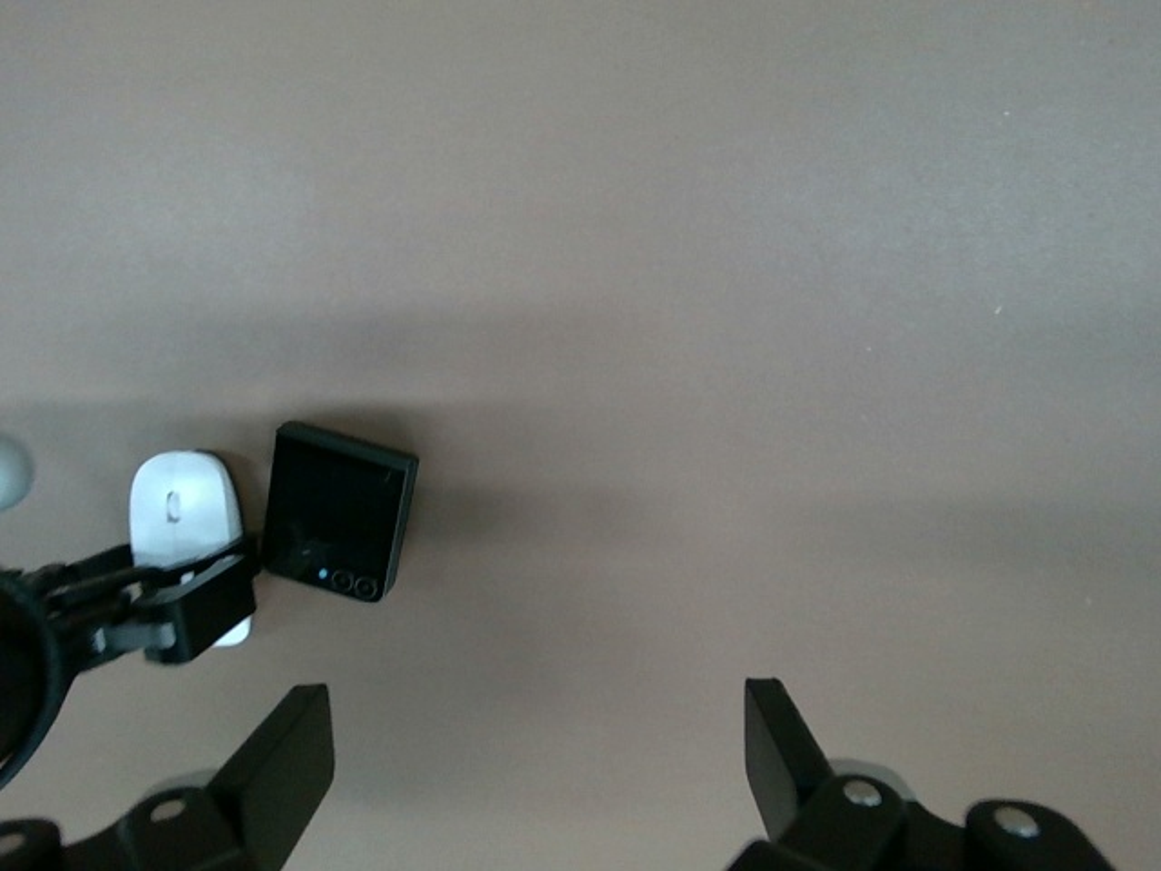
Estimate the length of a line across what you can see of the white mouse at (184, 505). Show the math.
Real size ≈ 5.6 cm
Edges: (130, 518), (234, 494)
Apparent size = sqrt((234 - 130)^2 + (518 - 494)^2) = 107 px
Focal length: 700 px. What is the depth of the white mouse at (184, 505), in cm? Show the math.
Depth = focal length * real size / apparent size = 700 * 5.6 / 107 = 36.6 cm
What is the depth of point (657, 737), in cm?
38.3
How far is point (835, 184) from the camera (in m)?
0.31
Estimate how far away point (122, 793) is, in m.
0.44
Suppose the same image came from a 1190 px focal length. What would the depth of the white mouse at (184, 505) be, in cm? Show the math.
Depth = focal length * real size / apparent size = 1190 * 5.6 / 107 = 62.3 cm
